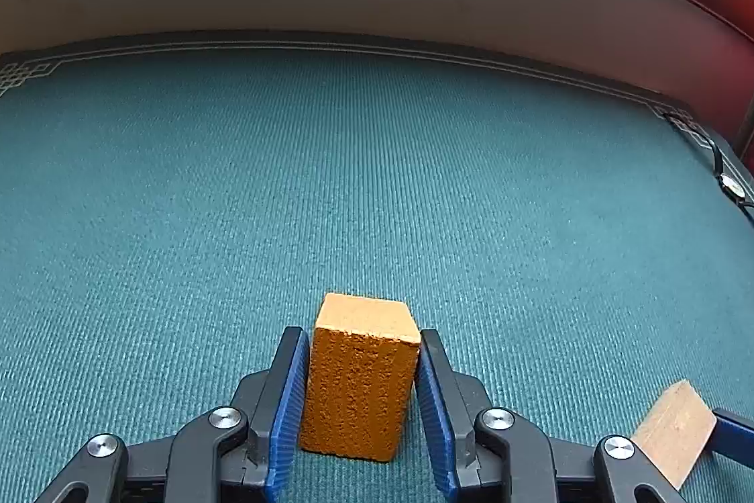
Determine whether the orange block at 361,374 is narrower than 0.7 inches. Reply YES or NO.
NO
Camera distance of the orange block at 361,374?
approximately 4.2 inches
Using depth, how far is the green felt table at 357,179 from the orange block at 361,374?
approximately 4.2 inches
